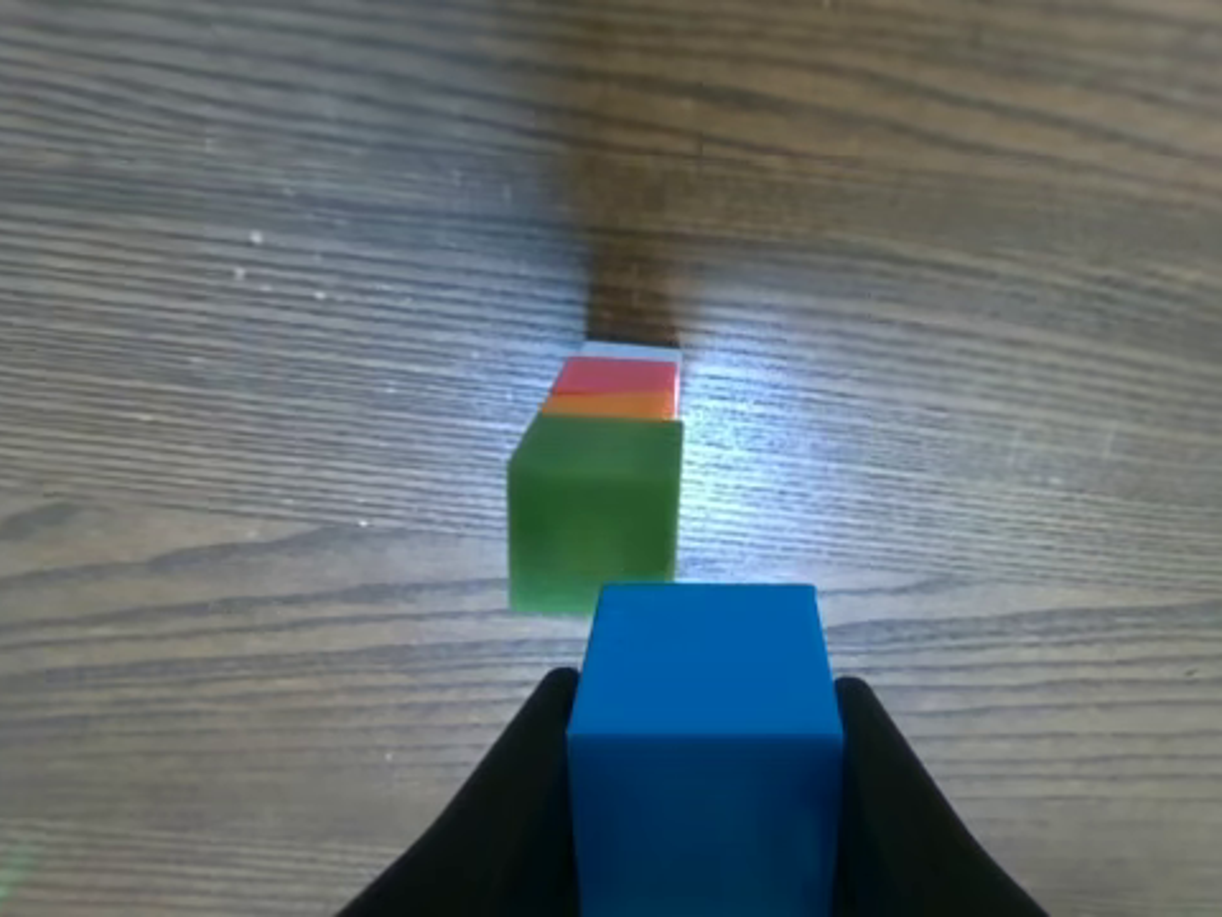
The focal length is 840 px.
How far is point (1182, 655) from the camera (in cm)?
25.9
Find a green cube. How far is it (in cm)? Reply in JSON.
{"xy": [594, 469], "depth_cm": 13.5}
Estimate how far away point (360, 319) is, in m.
0.220
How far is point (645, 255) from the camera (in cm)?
21.4
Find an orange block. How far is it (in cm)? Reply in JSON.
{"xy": [640, 406], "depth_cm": 16.2}
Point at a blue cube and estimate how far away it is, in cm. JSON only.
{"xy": [709, 717], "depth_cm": 7.7}
